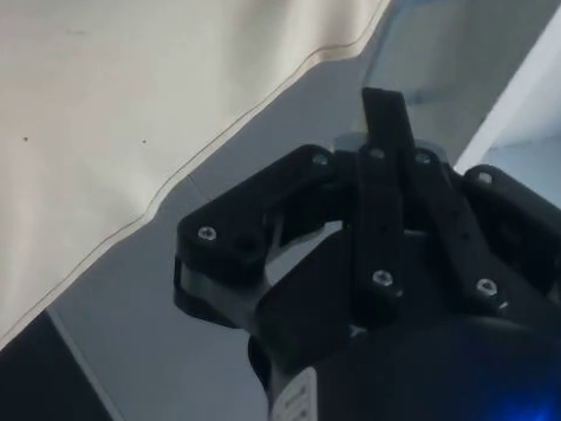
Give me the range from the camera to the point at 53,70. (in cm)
50.6 centimetres.

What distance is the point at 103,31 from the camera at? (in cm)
50.5 centimetres.

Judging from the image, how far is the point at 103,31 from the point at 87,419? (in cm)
107.2 centimetres.

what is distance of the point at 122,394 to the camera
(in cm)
147.5 centimetres.

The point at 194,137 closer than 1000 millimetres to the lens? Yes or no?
Yes.

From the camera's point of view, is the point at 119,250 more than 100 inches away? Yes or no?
No.

